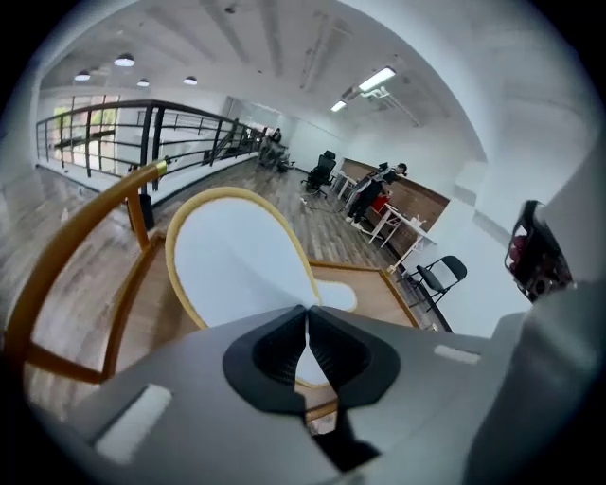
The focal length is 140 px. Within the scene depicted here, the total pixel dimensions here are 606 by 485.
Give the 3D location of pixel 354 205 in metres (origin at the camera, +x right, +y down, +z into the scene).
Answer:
(1.066, -0.706, 2.896)

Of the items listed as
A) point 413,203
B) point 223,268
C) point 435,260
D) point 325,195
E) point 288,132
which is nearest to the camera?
point 223,268

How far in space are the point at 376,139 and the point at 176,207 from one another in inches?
203.05

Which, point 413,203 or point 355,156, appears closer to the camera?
point 413,203

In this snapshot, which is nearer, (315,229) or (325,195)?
(315,229)

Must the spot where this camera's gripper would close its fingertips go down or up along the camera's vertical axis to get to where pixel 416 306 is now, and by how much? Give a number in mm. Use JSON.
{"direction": "down", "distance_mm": 874}

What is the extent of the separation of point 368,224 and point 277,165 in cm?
334.7

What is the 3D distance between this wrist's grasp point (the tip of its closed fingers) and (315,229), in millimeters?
1993

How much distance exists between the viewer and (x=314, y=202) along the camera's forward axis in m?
3.136

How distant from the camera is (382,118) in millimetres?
3381

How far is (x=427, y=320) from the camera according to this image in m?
1.391

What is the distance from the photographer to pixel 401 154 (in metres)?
2.727

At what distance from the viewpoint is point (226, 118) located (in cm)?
189.8

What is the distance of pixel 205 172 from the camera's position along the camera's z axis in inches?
78.31

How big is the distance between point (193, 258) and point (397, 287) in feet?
7.321

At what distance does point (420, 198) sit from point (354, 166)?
3013 mm

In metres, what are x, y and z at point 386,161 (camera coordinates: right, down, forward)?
(2.168, -2.024, 3.186)

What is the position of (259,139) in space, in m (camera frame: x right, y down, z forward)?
(-1.862, -4.127, 5.128)

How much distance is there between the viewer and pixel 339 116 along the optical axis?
4.387 meters

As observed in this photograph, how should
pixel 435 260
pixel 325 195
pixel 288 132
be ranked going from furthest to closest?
pixel 288 132 > pixel 325 195 > pixel 435 260

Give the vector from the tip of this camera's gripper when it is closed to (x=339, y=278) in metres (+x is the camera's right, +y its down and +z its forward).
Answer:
(0.081, 0.050, 0.238)

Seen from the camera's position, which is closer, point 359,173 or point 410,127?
point 410,127

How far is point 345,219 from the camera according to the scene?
3064mm

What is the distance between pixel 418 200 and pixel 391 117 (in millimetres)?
2885

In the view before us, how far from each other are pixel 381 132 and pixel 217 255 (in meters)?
5.298

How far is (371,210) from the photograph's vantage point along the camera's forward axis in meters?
3.570

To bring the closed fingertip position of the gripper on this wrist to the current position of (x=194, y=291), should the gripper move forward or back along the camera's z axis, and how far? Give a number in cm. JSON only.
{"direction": "back", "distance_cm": 2.0}
